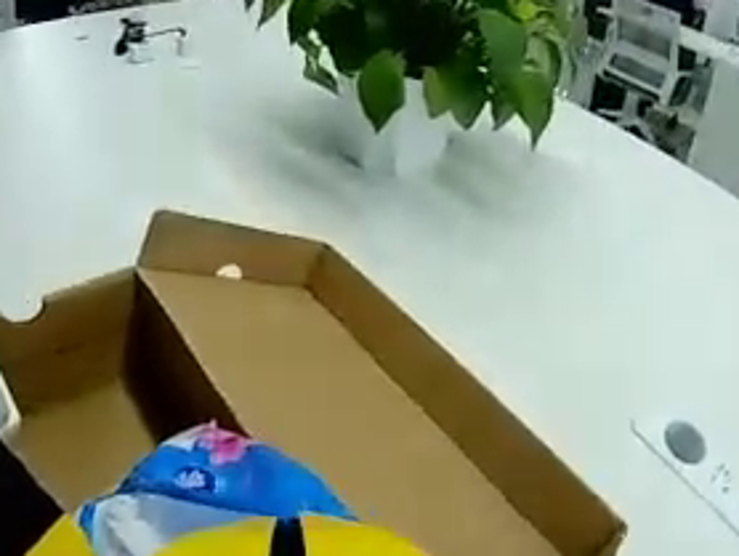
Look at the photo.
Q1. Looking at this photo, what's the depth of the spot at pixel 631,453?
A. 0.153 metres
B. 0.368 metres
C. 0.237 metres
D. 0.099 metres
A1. B

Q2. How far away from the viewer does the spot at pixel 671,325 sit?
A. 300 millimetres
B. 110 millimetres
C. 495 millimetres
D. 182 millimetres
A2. C

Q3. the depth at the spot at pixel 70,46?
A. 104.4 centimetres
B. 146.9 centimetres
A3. A

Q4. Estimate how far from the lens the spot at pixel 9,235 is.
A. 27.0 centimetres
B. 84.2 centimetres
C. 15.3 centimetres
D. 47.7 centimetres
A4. D

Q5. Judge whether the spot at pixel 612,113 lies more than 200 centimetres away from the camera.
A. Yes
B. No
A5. A

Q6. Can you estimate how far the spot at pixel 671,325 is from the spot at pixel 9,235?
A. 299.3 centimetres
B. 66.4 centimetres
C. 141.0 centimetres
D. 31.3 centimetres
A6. B

